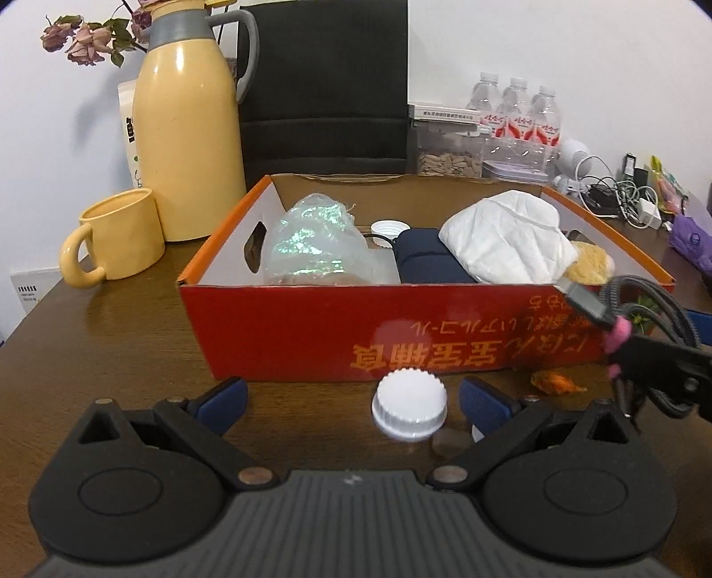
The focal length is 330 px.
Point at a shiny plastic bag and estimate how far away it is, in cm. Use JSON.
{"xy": [317, 245], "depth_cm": 15.2}
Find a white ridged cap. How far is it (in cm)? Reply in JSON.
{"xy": [409, 408], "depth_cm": 15.6}
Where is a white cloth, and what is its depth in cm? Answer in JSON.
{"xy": [507, 239], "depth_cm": 20.8}
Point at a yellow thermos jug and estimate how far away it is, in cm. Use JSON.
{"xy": [186, 123], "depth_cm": 30.0}
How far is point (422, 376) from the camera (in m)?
0.173
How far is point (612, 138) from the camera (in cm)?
52.3
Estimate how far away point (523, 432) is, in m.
0.073
